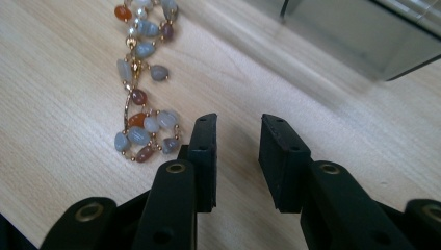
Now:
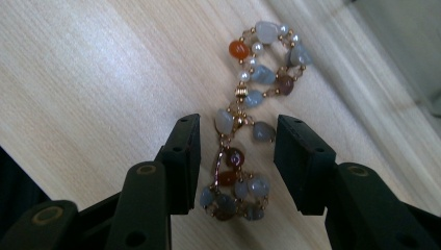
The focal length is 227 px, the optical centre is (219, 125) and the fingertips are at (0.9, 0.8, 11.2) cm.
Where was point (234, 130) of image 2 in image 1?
[136, 78]
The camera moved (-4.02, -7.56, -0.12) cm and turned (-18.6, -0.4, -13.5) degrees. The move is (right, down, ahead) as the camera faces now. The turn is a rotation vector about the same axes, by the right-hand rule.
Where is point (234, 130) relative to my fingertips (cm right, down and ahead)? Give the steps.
Match in image 1: (136, 78)
Lens distortion: small
With the camera's turn undone = (136, 78) rotated by (18.6, 0.4, 13.5) degrees = (150, -29)
Parallax in y = -29 − 130 = -159 px
Pixels from centre = -29 − 125 = -154 px
Depth = (focal length × move down − pixels from centre × move ahead) / parallax = (227 × (-7.56) − (-154) × (-0.12)) / (-159) = (-1716.12 − 18.48) / (-159) = -1734.6 / (-159) = 10.9 cm
Right of the camera = (x − centre x) × depth / focal length = (234 − 219) × 10.9 / 227 = 0.7 cm
Down from the camera = (y − centre y) × depth / focal length = (130 − 125) × 10.9 / 227 = 0.2 cm
From the fingertips = (right, down, depth) − fingertips = (0.7, 0.2, 10.9) − (0.9, 0.8, 11.2) = (-0.2, -0.6, -0.3) cm
Between the fingers? yes
